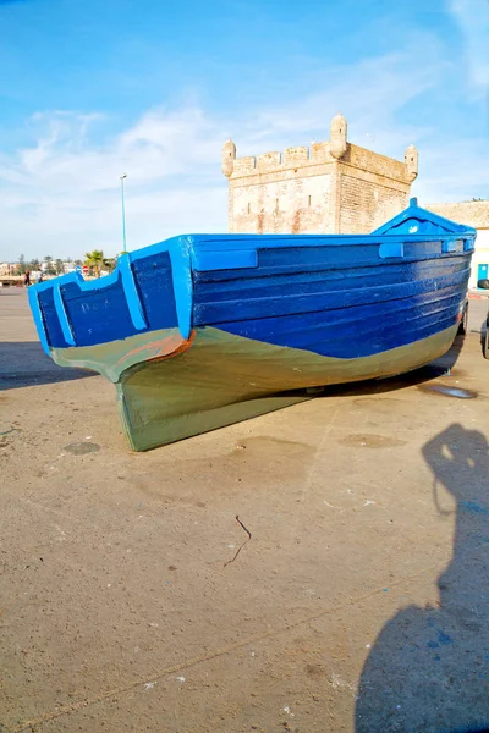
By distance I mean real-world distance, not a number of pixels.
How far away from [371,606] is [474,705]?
570mm

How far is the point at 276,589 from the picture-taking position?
7.63 feet

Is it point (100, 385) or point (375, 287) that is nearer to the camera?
point (375, 287)

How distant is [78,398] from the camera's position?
6.20 m

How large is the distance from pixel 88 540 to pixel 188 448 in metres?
1.60

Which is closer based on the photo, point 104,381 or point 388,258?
point 388,258

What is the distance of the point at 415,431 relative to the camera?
15.4 ft

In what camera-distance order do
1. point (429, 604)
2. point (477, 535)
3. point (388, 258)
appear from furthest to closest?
1. point (388, 258)
2. point (477, 535)
3. point (429, 604)

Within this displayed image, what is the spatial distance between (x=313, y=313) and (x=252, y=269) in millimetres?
835

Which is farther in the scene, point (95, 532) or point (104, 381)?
point (104, 381)

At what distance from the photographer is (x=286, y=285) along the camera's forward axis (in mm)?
3895

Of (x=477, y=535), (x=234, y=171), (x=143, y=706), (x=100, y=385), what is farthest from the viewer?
(x=234, y=171)

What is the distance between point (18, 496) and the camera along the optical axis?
336cm

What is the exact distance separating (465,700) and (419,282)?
4.30m

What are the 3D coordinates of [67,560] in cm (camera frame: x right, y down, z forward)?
(-90, 99, 259)

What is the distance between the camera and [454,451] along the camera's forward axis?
4.17 meters

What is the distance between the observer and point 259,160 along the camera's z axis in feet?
112

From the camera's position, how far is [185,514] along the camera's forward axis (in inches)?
122

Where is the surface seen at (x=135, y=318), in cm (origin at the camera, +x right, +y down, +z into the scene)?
(-84, -37, 389)

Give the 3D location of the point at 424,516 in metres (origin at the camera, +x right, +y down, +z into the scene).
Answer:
(1.08, 0.90, 3.04)

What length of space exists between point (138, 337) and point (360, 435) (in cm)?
217

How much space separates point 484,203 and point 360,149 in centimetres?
1572

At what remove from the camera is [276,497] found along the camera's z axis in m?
3.33
